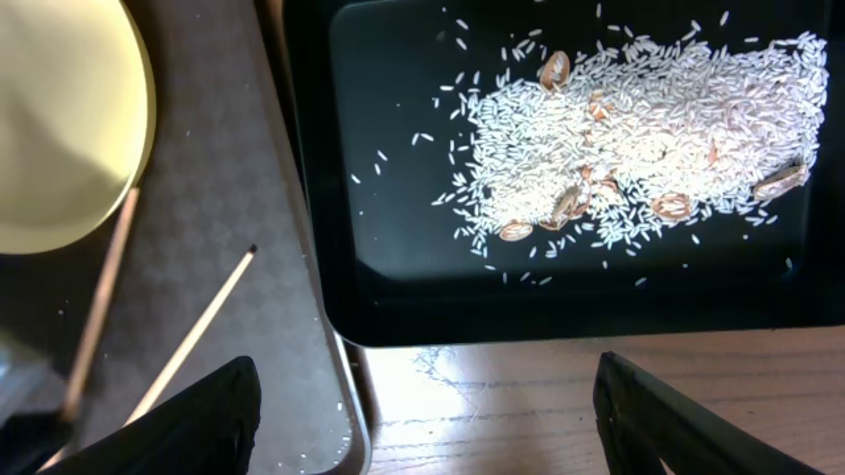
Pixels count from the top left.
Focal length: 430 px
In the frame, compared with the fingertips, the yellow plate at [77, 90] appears higher.
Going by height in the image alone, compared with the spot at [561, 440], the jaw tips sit higher.
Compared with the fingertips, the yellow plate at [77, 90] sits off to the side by 20 cm left.
